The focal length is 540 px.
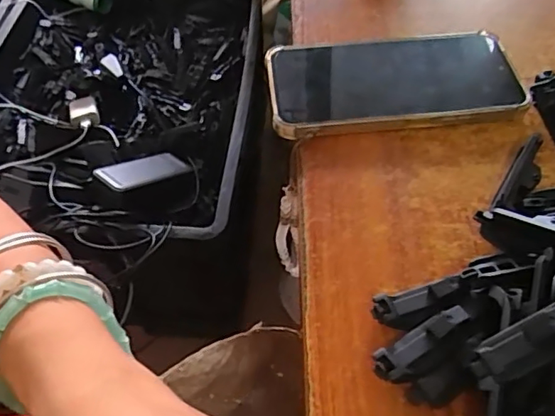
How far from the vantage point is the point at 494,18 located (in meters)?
0.437

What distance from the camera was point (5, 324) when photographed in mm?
204

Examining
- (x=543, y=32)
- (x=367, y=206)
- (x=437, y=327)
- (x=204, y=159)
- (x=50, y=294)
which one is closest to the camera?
(x=50, y=294)

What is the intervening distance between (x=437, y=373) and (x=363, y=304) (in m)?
0.050

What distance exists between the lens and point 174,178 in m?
0.715

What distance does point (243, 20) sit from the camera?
0.965 meters

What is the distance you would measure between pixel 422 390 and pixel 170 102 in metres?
0.694

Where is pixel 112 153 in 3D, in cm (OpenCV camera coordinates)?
(-23.0, -7.6, 76.3)

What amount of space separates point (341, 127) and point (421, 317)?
0.133 meters

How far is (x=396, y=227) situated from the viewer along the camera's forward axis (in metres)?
0.310

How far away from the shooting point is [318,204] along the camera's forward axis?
1.048ft

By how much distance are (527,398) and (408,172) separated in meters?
0.151

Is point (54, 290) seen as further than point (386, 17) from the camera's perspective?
No

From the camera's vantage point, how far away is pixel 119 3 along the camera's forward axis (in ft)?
3.270

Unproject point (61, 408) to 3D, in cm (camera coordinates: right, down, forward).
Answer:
(-6.5, 6.0, 16.7)

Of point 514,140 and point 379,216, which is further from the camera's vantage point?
point 514,140

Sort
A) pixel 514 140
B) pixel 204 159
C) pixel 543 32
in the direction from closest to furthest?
pixel 514 140
pixel 543 32
pixel 204 159

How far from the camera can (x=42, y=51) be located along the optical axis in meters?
0.911

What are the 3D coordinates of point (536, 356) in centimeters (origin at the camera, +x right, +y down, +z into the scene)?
(10.3, 5.9, 21.8)

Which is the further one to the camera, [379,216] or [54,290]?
[379,216]

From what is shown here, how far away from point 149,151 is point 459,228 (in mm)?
525

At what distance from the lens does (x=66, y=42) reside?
93.2 cm

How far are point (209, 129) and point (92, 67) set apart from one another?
249 millimetres
